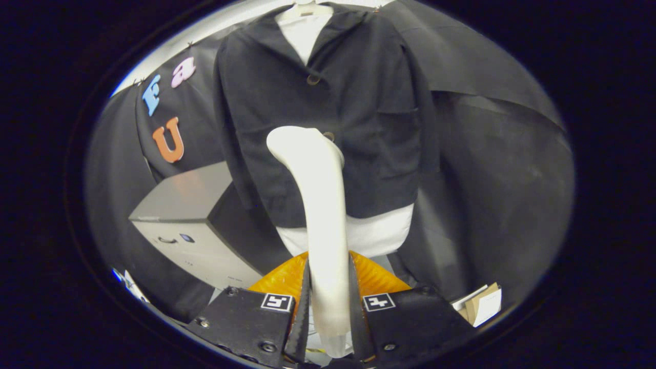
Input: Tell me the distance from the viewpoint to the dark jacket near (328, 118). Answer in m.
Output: approximately 0.252 m
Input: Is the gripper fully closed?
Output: No, partly open
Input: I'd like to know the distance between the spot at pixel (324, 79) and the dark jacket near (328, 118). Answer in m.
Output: approximately 0.081 m
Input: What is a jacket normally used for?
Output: It is worn over other clothes for warmth or smartness.
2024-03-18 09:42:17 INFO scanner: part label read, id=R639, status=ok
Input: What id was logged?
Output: The logged id was R639.
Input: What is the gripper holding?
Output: It is holding a long, white, curved object with a rounded end.
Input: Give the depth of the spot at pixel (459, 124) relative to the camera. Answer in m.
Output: approximately 0.376 m
